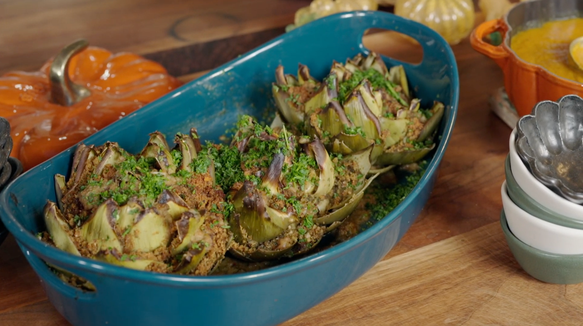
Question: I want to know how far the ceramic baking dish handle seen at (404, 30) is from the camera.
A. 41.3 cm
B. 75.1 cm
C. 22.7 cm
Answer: B

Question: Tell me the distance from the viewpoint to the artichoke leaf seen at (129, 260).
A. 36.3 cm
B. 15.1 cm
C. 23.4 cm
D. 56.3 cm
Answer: D

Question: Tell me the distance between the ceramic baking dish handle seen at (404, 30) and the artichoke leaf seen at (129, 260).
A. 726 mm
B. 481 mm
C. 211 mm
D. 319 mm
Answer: D

